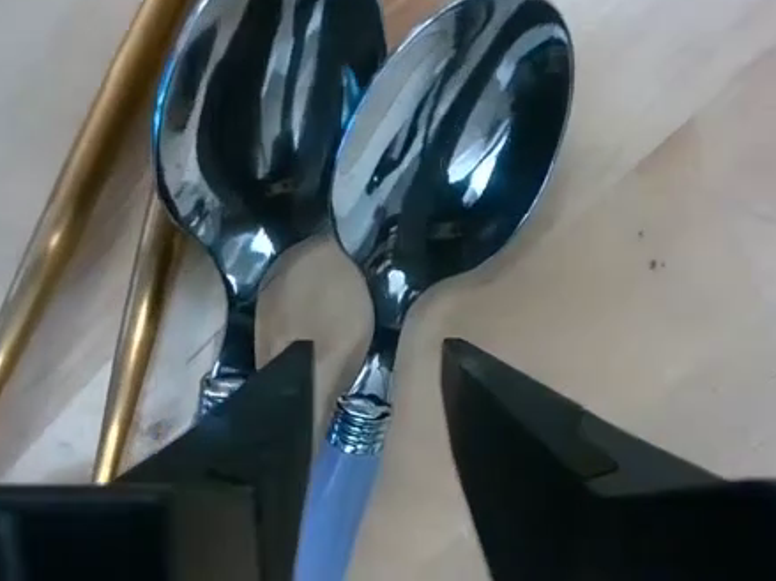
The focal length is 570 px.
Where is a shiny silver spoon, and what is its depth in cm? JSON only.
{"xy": [281, 41], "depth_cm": 7.7}
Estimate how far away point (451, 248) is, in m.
0.090
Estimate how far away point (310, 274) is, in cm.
9.9
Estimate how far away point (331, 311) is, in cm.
10.2
